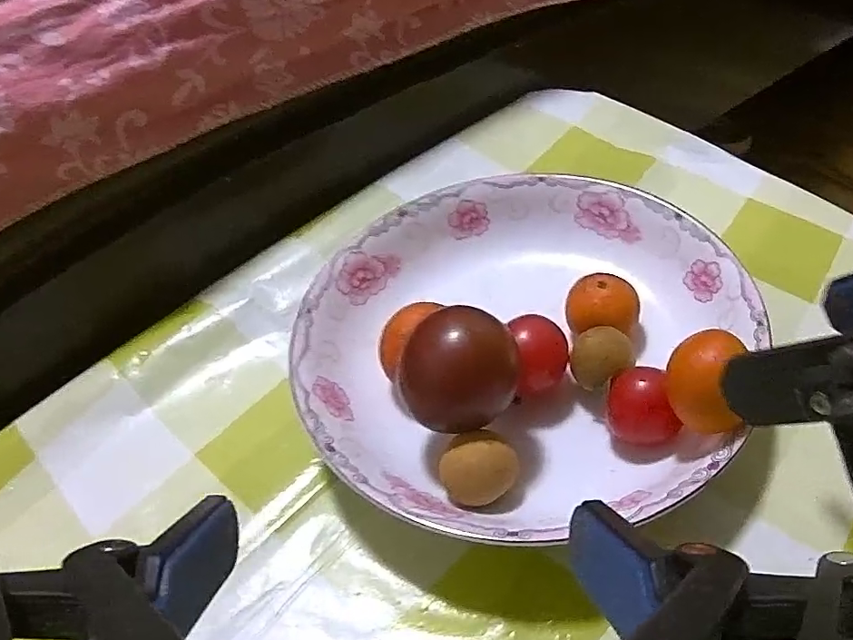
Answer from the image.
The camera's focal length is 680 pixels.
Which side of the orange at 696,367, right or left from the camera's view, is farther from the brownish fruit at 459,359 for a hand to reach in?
Right.

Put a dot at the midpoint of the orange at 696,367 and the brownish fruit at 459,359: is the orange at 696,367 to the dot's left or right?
Right.

